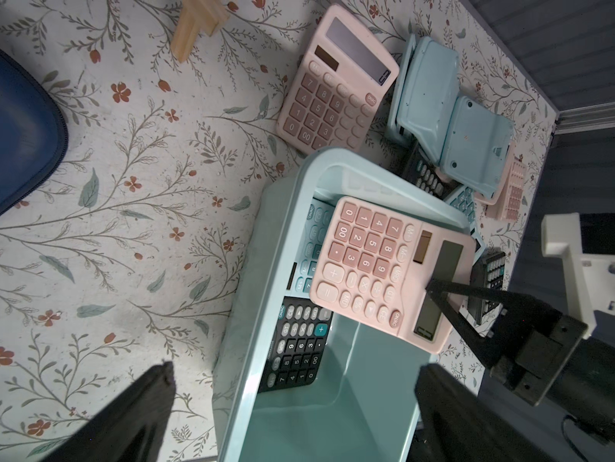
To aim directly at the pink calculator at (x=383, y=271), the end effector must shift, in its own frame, down.
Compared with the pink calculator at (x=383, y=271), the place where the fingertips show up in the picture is lower.
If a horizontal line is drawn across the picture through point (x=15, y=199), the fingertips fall below it.
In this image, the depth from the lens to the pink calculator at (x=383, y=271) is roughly 269 millimetres.
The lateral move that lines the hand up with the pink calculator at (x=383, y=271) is 95 millimetres to the right.
